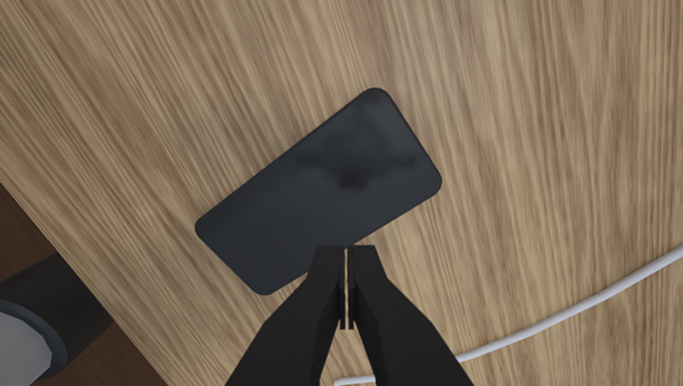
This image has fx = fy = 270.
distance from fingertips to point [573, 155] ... 0.153 meters
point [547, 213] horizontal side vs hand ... Right
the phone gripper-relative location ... 0.014 meters left / 0.010 meters up / 0.060 meters forward
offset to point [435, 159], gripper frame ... 0.055 meters right / 0.031 meters up / 0.065 meters forward
